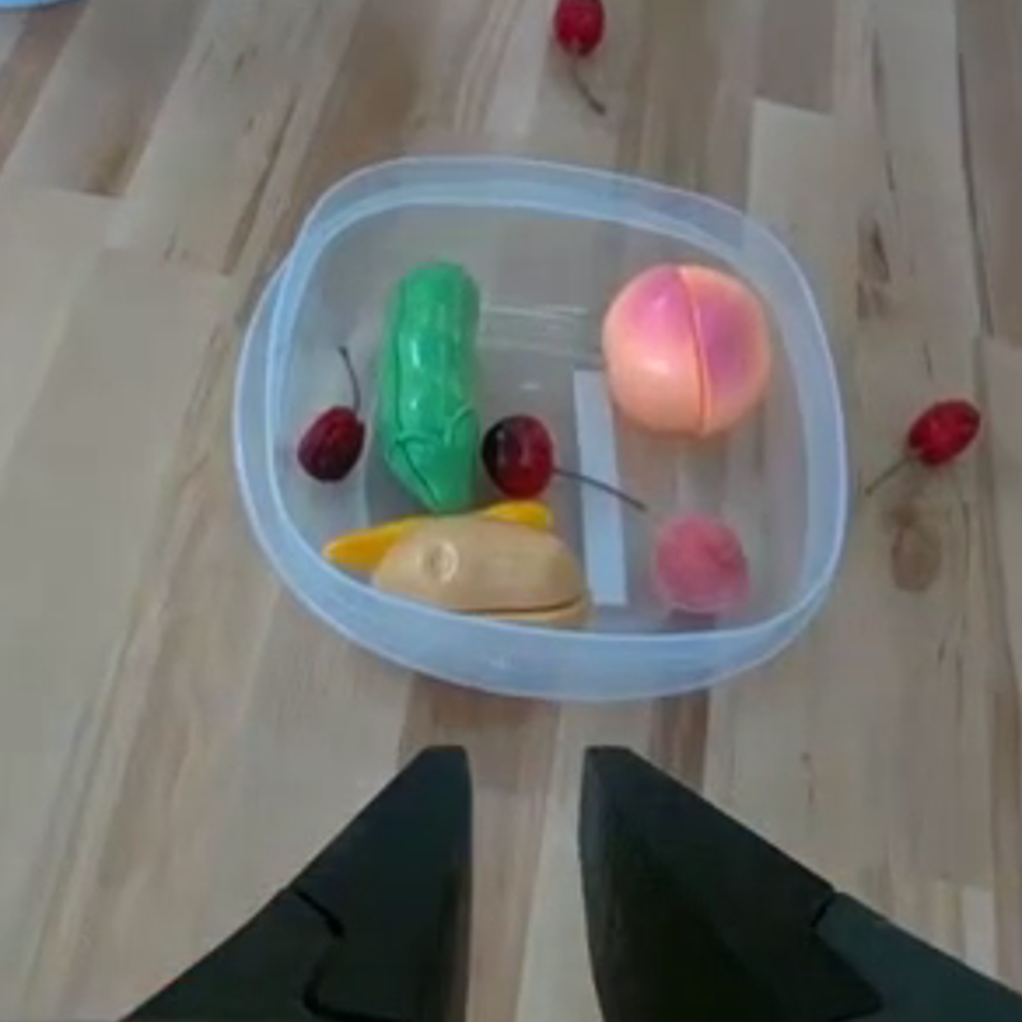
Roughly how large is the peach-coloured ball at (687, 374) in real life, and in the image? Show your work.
True size: about 5.0 cm
Edge pixels: (687, 267), (687, 432)
Size in the image = 432 - 267 = 165 px
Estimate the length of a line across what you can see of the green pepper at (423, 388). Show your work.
True size: about 2.8 cm
Edge pixels: (379, 388), (474, 388)
Size in the image = 474 - 379 = 95 px
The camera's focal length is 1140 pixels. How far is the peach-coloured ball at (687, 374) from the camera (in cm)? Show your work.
Depth = focal length * true size / size in the image = 1140 * 5.0 / 165 = 34.5 cm
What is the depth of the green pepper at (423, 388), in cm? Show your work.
Depth = focal length * true size / size in the image = 1140 * 2.8 / 95 = 33.6 cm
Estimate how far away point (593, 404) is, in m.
0.37
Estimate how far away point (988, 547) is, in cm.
37.3
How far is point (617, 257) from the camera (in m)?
0.37
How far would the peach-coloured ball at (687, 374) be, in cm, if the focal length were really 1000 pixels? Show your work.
Depth = focal length * true size / size in the image = 1000 * 5.0 / 165 = 30.3 cm
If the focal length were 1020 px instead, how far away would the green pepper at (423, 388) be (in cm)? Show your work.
Depth = focal length * true size / size in the image = 1020 * 2.8 / 95 = 30.1 cm
